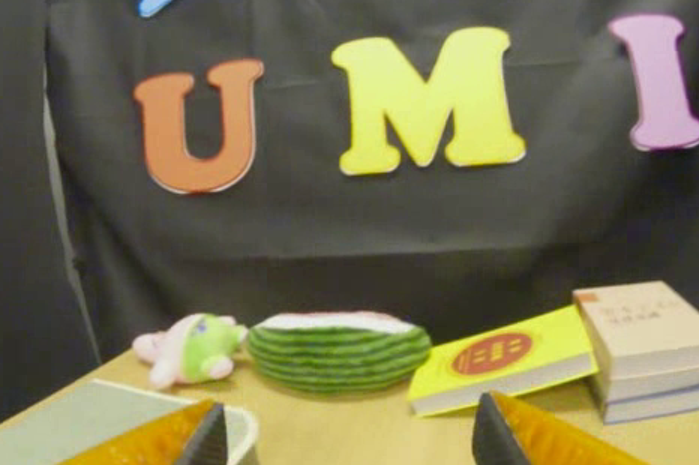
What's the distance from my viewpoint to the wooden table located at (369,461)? 55.9 cm
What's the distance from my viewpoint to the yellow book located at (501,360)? 66.3 cm
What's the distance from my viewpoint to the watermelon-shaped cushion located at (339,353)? 71.5 cm
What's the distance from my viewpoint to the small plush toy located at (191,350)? 79.4 cm
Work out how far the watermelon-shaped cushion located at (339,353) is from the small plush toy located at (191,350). 27.3 cm
